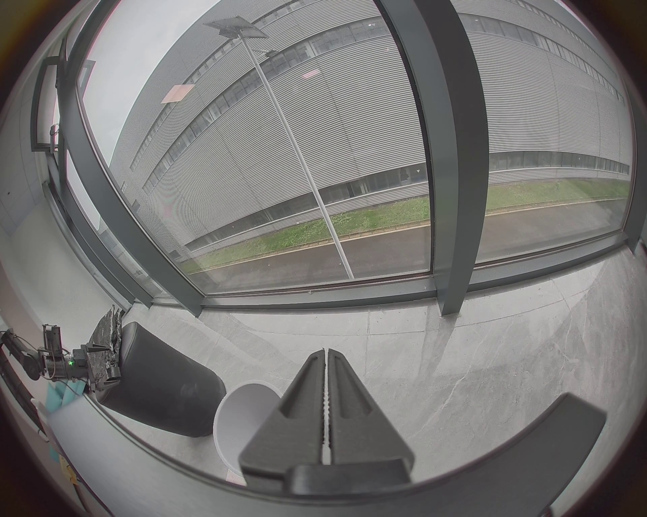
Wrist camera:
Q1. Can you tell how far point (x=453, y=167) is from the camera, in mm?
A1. It's roughly 251 millimeters from the lens.

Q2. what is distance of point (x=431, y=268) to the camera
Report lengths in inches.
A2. The depth is 23 inches.

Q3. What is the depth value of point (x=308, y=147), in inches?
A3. Maybe 16 inches.

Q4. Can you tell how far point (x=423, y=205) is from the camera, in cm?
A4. Roughly 45 centimeters from the viewpoint.

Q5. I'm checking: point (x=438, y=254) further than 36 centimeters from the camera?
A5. Yes

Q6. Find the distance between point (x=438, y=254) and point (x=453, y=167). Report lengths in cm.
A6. 30 centimeters or so.

